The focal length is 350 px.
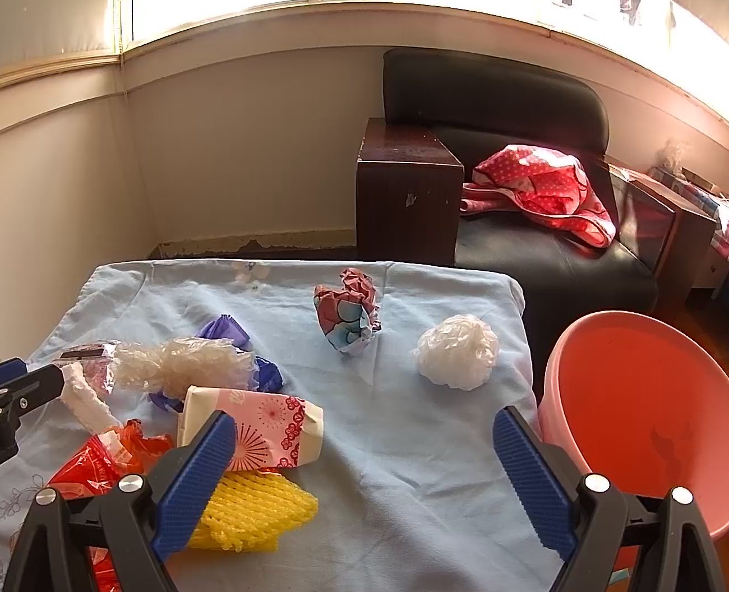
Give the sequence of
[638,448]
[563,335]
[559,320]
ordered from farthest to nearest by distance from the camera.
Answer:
[559,320] → [638,448] → [563,335]

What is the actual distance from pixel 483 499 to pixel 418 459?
5.1 centimetres

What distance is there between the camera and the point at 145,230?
127.9 cm

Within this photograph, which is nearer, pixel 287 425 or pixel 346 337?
pixel 287 425

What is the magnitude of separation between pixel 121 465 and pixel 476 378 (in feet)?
0.76

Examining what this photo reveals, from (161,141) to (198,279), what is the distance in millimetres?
1134

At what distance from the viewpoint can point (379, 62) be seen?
99.3cm

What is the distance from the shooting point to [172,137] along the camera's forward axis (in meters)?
1.11

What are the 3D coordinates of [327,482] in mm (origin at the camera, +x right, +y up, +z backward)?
(-23, -114, -188)

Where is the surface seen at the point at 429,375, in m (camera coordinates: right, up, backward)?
(0.047, -0.057, -0.241)

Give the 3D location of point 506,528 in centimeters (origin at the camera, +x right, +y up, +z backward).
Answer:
(8.3, -13.4, -15.5)

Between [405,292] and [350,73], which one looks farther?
[350,73]

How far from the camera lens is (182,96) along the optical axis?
100.8 cm

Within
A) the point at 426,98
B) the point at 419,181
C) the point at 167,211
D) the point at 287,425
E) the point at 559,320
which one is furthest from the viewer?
the point at 167,211

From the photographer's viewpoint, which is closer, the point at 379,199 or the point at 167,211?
the point at 379,199

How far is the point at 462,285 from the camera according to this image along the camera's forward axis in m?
0.34

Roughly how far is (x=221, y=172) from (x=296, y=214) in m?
0.35

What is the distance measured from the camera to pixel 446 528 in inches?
6.27

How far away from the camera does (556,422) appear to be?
0.18 m

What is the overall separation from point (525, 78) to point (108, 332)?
1.24m

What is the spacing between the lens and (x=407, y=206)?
577mm

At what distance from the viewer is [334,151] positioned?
120.1 cm

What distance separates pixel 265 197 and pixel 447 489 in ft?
4.32
